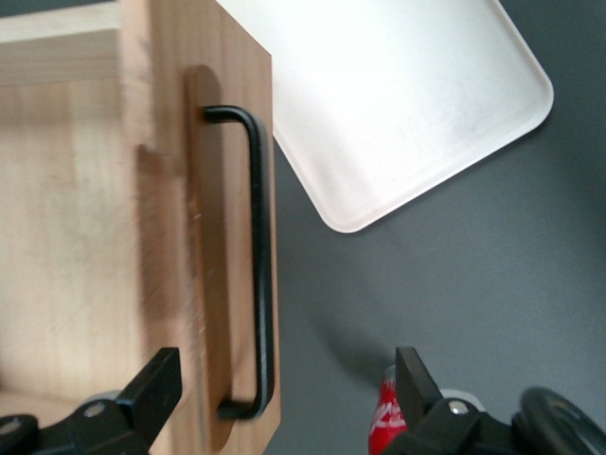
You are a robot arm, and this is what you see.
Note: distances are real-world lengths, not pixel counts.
spatial distance point (x=261, y=363) to point (x=192, y=128) ... 11 cm.
line length point (x=331, y=415) to point (x=230, y=425) ... 32 cm.
point (x=331, y=415) depth (from camera) ... 47 cm.
3D dist point (x=17, y=207) to point (x=546, y=272) ... 50 cm.
point (x=230, y=425) z-depth ... 19 cm.
